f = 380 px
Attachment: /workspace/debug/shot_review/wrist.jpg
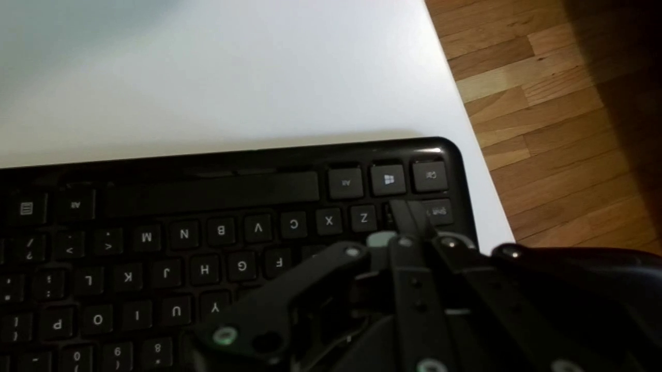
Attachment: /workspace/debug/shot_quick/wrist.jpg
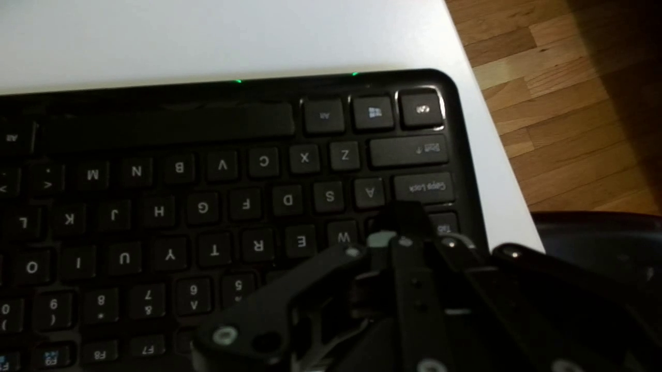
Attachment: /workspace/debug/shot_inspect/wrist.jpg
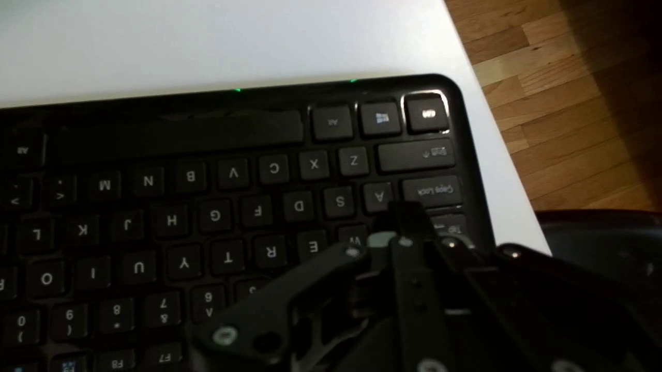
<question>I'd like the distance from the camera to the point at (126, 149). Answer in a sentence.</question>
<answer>From the viewpoint of this photo, the point at (126, 149) is 6.9 in away.</answer>
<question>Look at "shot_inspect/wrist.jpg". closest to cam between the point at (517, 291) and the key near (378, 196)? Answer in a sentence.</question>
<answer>Between the point at (517, 291) and the key near (378, 196), the one closer to the camera is the point at (517, 291).</answer>
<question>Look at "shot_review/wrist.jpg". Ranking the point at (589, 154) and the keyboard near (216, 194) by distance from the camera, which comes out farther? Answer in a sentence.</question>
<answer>Of the pair the point at (589, 154) and the keyboard near (216, 194), the one farther out is the point at (589, 154).</answer>
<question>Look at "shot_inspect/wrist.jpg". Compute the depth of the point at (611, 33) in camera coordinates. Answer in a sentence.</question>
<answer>Relative to the camera, the point at (611, 33) sits at a depth of 41.3 in.</answer>
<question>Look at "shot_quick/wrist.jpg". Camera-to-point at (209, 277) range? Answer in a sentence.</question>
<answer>Looking through the camera, the point at (209, 277) is about 6.5 in away.</answer>
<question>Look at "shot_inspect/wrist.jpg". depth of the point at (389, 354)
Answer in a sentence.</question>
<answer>The distance from the camera to the point at (389, 354) is 3.2 in.</answer>
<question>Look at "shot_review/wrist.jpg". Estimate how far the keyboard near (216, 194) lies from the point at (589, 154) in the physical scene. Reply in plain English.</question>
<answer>Straight-line distance, the point at (589, 154) to the keyboard near (216, 194): 43.8 in.</answer>
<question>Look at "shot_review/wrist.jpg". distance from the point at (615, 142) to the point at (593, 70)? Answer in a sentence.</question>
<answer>A string stretched from the point at (615, 142) to the point at (593, 70) would measure 8.2 in.</answer>
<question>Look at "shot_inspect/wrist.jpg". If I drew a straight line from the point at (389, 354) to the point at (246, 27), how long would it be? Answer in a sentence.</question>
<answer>The segment joining the point at (389, 354) and the point at (246, 27) has a length of 7.3 in.</answer>
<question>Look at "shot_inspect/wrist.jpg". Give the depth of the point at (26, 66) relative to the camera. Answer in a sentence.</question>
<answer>The camera's distance to the point at (26, 66) comes out to 7.7 in.</answer>
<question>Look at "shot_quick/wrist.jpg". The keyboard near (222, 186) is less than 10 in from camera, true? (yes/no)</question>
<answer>Yes.</answer>
